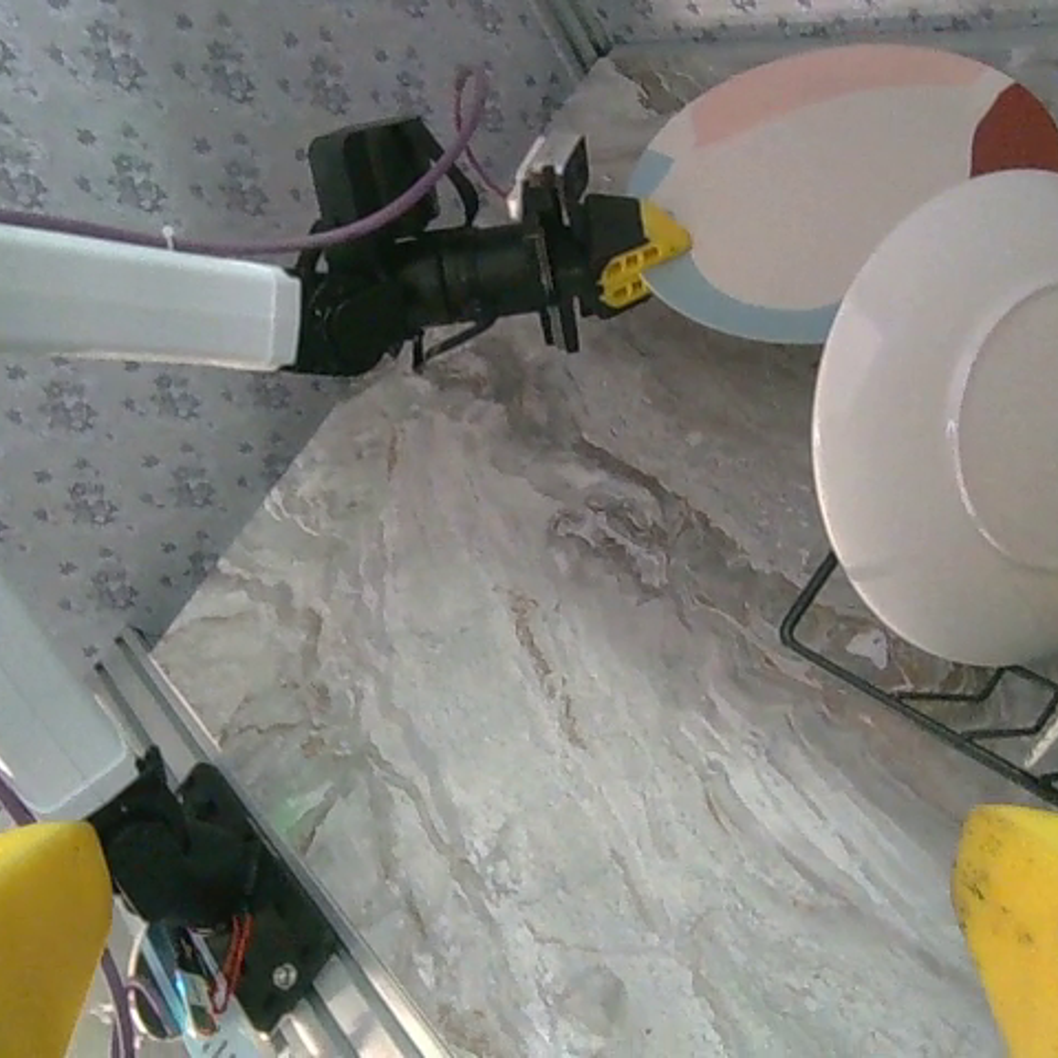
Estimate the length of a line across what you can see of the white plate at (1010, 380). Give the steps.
Physical size ≈ 19.4 cm
Edges: (965, 662), (1044, 173)
Size in the image = √((1044 - 965)² + (662 - 173)²) = 495 px
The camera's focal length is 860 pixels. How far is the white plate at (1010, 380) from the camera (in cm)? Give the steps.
Distance = focal length × physical size / size in the image = 860 × 19.4 / 495 = 33.7 cm
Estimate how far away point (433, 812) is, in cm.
51.8
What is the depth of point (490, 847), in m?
0.486
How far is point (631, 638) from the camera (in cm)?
50.3
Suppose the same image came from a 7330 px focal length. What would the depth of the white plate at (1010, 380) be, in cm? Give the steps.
Distance = focal length × physical size / size in the image = 7330 × 19.4 / 495 = 287.3 cm
